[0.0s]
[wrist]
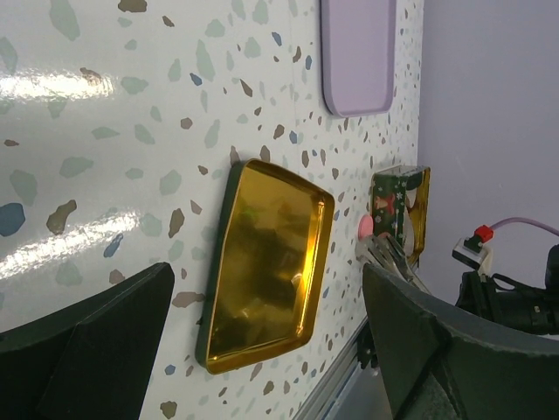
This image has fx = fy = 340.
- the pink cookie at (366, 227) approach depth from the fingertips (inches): 10
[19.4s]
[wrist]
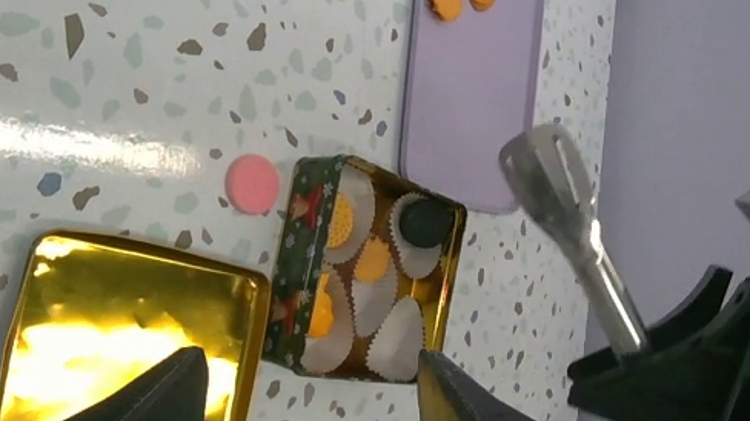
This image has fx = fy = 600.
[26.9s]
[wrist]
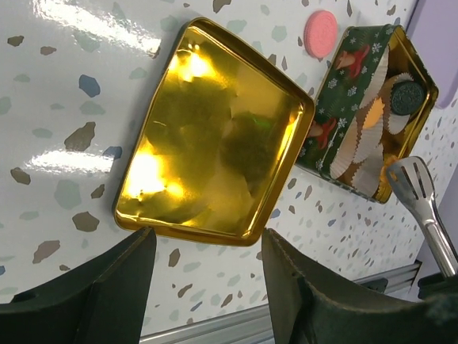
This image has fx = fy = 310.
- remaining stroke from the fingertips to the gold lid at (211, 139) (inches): 5
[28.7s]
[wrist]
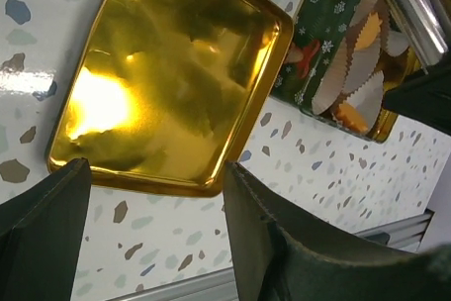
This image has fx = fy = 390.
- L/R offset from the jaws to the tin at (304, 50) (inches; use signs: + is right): +5
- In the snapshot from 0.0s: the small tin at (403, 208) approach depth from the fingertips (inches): 11
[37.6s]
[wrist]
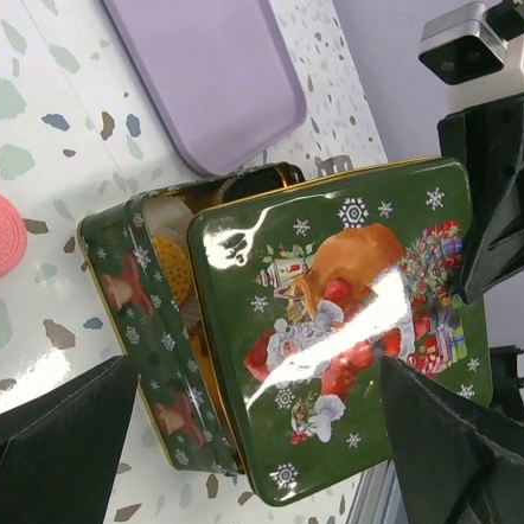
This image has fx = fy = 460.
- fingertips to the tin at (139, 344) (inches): 5
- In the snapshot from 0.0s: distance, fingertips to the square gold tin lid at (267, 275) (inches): 7
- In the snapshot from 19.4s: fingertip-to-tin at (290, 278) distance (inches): 12
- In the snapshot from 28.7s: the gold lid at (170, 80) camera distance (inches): 12
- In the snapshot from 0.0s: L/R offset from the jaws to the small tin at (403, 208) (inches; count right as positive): +8
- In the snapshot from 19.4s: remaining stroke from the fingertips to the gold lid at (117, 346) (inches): 5
